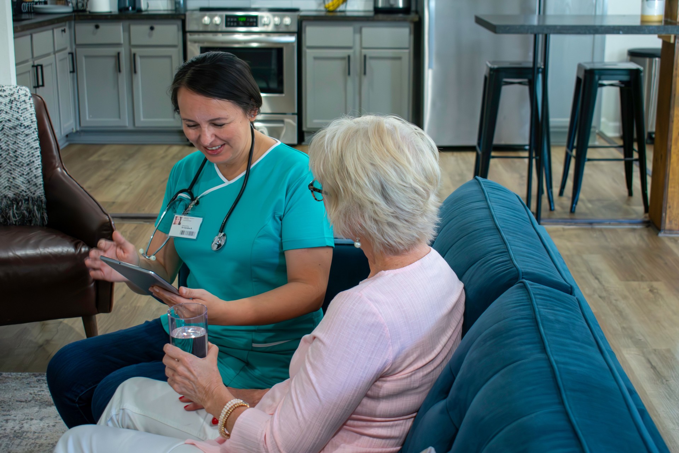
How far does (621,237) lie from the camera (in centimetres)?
352

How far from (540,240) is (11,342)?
1.98 meters

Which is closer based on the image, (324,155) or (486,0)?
(324,155)

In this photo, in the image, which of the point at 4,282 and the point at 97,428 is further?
the point at 4,282

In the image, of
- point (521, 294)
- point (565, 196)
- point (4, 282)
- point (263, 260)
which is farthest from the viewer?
point (565, 196)

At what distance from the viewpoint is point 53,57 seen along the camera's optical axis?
16.1ft

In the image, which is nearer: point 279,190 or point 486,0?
point 279,190

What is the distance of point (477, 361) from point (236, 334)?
0.72 meters

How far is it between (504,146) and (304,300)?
3235 millimetres

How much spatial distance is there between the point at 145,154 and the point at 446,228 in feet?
13.2

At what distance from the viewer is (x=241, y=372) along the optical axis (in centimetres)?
146

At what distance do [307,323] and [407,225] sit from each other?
1.73 feet

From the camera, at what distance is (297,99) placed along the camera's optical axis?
17.6 ft

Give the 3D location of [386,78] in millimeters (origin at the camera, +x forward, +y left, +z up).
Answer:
(5270, -374, 1183)

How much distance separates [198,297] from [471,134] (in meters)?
4.33

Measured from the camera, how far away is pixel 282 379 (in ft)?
4.75

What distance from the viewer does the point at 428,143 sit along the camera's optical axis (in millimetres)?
1104

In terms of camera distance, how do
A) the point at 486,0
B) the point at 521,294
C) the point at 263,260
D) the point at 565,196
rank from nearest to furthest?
the point at 521,294 → the point at 263,260 → the point at 565,196 → the point at 486,0

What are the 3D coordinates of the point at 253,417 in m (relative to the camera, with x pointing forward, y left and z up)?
(1.02, 0.13, -0.30)

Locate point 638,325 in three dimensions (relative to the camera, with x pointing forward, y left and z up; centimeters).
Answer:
(254, -115, -38)

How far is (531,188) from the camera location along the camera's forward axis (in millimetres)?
3689

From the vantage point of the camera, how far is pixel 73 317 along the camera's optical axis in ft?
7.84

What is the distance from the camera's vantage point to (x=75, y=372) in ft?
4.88
